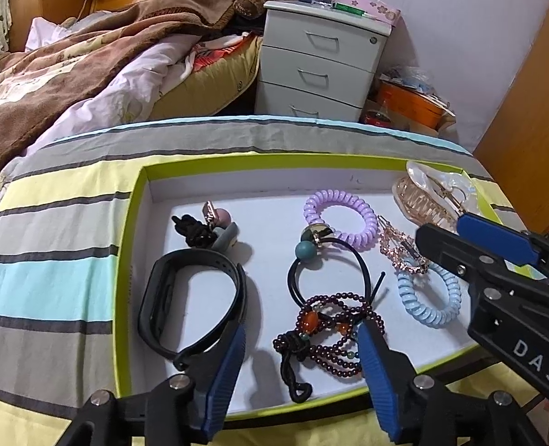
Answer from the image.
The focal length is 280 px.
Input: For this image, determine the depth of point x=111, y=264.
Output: 15.4 cm from the camera.
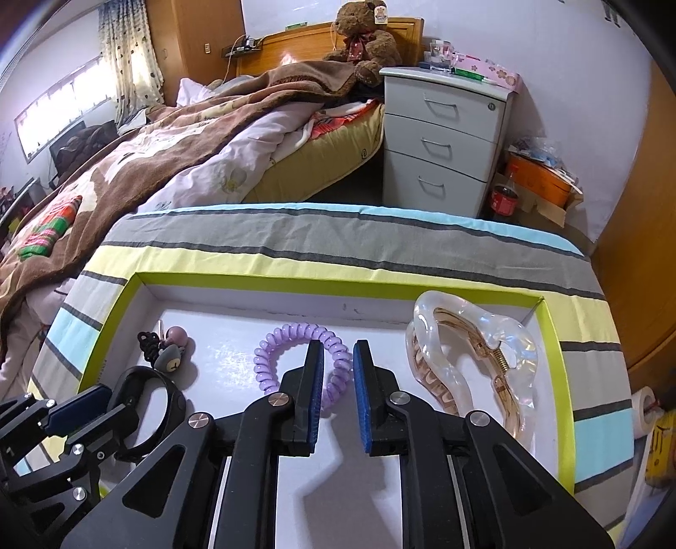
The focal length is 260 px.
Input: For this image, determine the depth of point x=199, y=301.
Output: 16.2 cm from the camera.
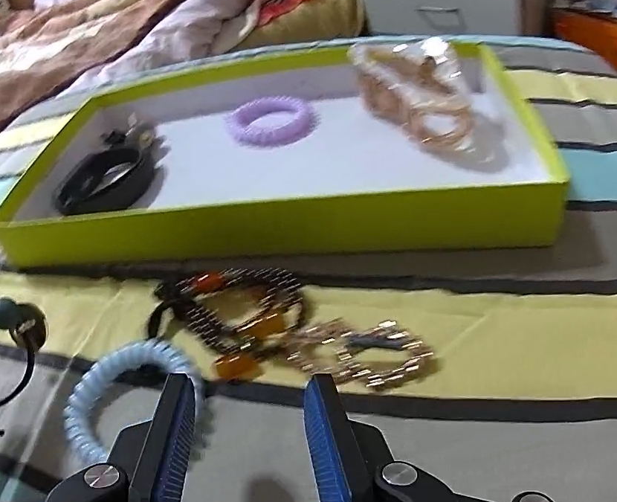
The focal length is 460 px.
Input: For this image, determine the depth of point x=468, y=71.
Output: 26.4 cm from the camera.
